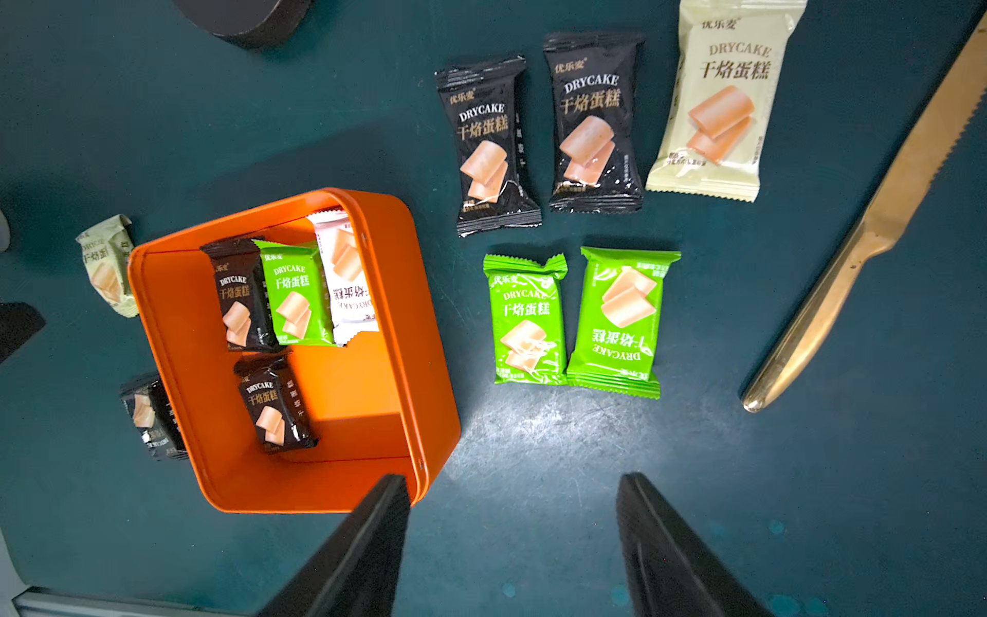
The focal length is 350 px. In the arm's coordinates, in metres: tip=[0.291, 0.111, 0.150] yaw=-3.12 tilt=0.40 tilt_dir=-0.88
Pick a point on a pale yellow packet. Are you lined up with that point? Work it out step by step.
Pale yellow packet: pixel (104, 240)
Going straight down, the gripper lands at: (559, 358)
Offset right in the picture ≈ -0.387 m
Offset up in the picture ≈ 0.067 m
Picture right, in the arm's axes = (cos(yaw), sin(yaw)) = (cos(-3.12), sin(-3.12)) = (-1.000, -0.022)
Picture up, in the arm's axes = (-sin(yaw), cos(yaw)) = (0.022, -1.000)
Move = offset right · picture right + offset up · picture up = -0.387 · (-1.000, -0.022) + 0.067 · (0.022, -1.000) = (0.388, -0.058) m
Goal = tip + move = (0.291, 0.111) + (0.388, -0.058) = (0.679, 0.053) m
Length of the move = √(0.388² + (-0.058)²) = 0.392 m
Lined up (within 0.02 m)? 0.392 ≥ 0.02, so no
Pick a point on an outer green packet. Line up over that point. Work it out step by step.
Outer green packet: pixel (611, 361)
Going straight down, the gripper lands at: (559, 358)
Offset right in the picture ≈ 0.031 m
Offset up in the picture ≈ 0.002 m
Picture right, in the arm's axes = (cos(yaw), sin(yaw)) = (cos(-3.12), sin(-3.12)) = (-1.000, -0.022)
Picture up, in the arm's axes = (-sin(yaw), cos(yaw)) = (0.022, -1.000)
Move = offset right · picture right + offset up · picture up = 0.031 · (-1.000, -0.022) + 0.002 · (0.022, -1.000) = (-0.031, -0.003) m
Goal = tip + move = (0.291, 0.111) + (-0.031, -0.003) = (0.260, 0.108) m
Length of the move = √((-0.031)² + (-0.003)²) = 0.031 m
Already lined up (within 0.02 m)? 0.031 ≥ 0.02, so no
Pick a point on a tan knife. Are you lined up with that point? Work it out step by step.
Tan knife: pixel (824, 298)
Going straight down, the gripper lands at: (559, 358)
Offset right in the picture ≈ 0.137 m
Offset up in the picture ≈ 0.040 m
Picture right, in the arm's axes = (cos(yaw), sin(yaw)) = (cos(-3.12), sin(-3.12)) = (-1.000, -0.022)
Picture up, in the arm's axes = (-sin(yaw), cos(yaw)) = (0.022, -1.000)
Move = offset right · picture right + offset up · picture up = 0.137 · (-1.000, -0.022) + 0.040 · (0.022, -1.000) = (-0.136, -0.043) m
Goal = tip + move = (0.291, 0.111) + (-0.136, -0.043) = (0.155, 0.068) m
Length of the move = √((-0.136)² + (-0.043)²) = 0.143 m
Lined up (within 0.02 m)? 0.143 ≥ 0.02, so no
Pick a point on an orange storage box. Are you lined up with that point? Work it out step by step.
Orange storage box: pixel (375, 386)
Going straight down, the gripper lands at: (559, 358)
Offset right in the picture ≈ -0.143 m
Offset up in the picture ≈ -0.037 m
Picture right, in the arm's axes = (cos(yaw), sin(yaw)) = (cos(-3.12), sin(-3.12)) = (-1.000, -0.022)
Picture up, in the arm's axes = (-sin(yaw), cos(yaw)) = (0.022, -1.000)
Move = offset right · picture right + offset up · picture up = -0.143 · (-1.000, -0.022) + (-0.037) · (0.022, -1.000) = (0.142, 0.040) m
Goal = tip + move = (0.291, 0.111) + (0.142, 0.040) = (0.433, 0.151) m
Length of the move = √(0.142² + 0.040²) = 0.148 m
Lined up (within 0.02 m)? 0.148 ≥ 0.02, so no
